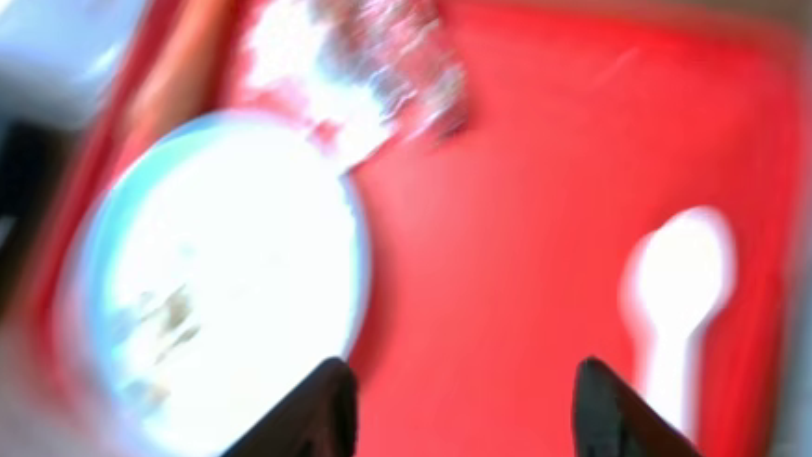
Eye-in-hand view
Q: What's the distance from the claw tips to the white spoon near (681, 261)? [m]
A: 0.225
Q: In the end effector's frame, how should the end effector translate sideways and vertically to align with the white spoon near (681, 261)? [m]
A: 0.105 right, 0.093 down
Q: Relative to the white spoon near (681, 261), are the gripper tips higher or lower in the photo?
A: lower
